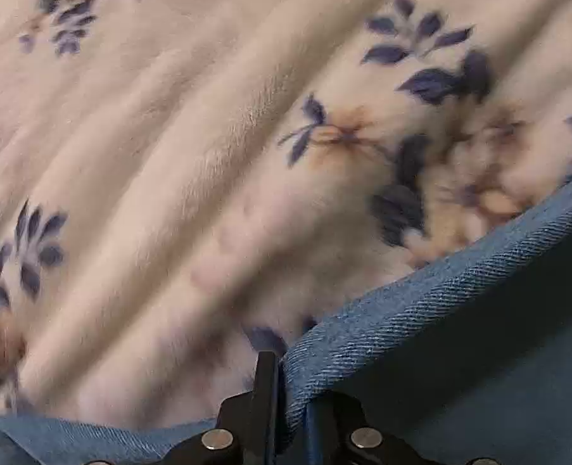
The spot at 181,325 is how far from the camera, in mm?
219 millimeters.
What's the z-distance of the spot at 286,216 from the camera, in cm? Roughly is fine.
21 centimeters.
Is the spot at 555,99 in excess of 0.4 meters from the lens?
No.
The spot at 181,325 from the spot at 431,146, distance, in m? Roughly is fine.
0.18 meters.
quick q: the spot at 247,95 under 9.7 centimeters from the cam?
No.
